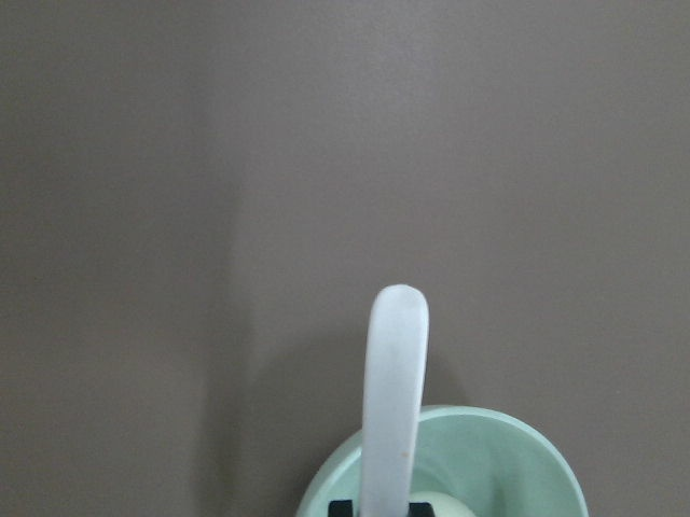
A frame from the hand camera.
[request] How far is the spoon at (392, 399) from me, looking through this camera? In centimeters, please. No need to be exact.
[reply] It's about 12cm away.
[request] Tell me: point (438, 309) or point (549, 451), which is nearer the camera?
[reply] The closer one is point (549, 451).
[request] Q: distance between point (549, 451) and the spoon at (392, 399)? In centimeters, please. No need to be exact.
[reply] My estimate is 13cm.
